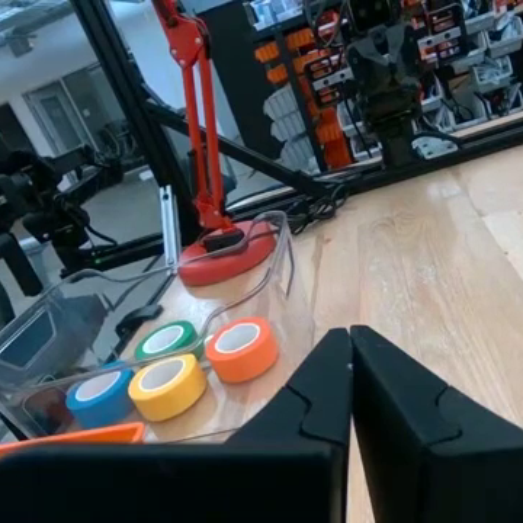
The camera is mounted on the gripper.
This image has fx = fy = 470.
width (the orange roll located at (243, 350)) = 0.06 metres
the yellow tape roll located at (169, 384) span across = 0.06 metres
closer to camera (the yellow tape roll located at (169, 384) vs the green roll located at (175, 334)) = The yellow tape roll
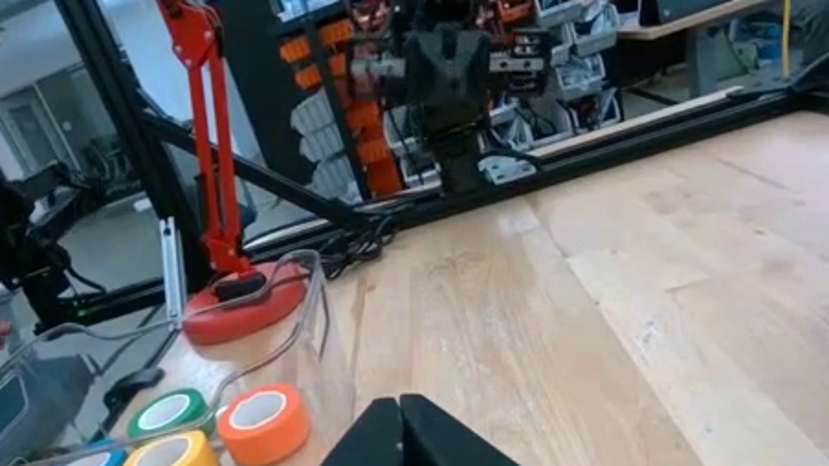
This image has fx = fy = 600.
closer to camera (the orange roll located at (265, 424) vs the green roll located at (178, 406)) = The orange roll
